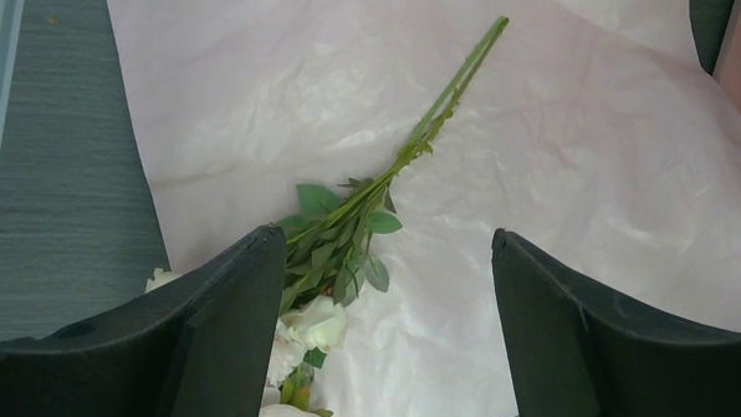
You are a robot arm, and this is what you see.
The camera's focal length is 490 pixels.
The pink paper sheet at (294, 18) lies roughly 13.5 in from the fingertips.
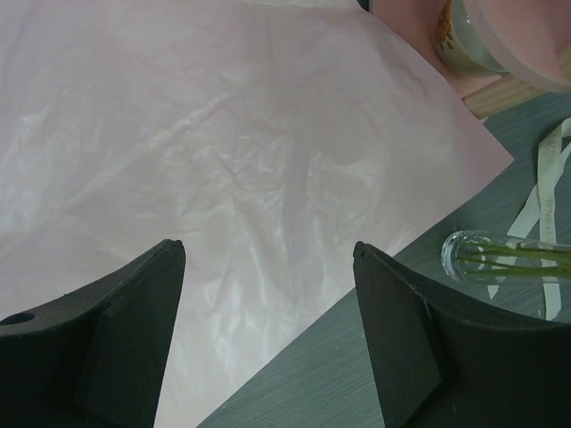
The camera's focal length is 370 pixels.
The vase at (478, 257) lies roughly 15.7 in from the fingertips.
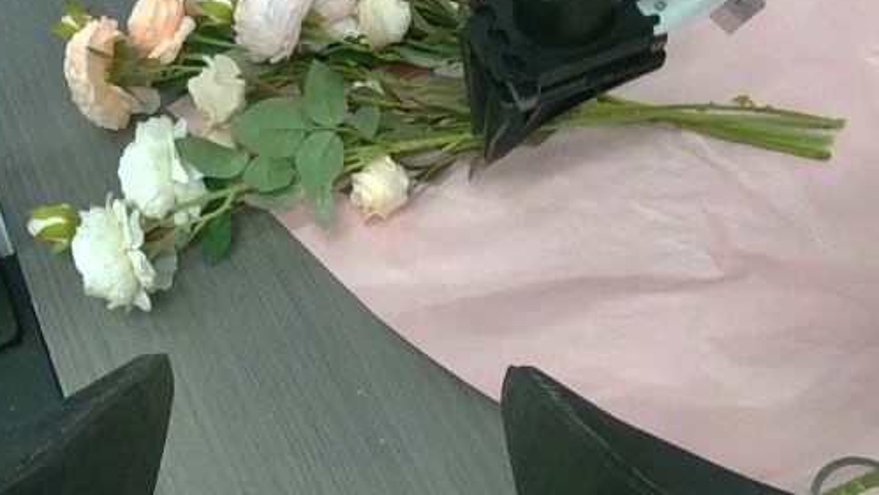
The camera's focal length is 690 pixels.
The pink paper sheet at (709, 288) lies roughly 15.0 in from the fingertips.
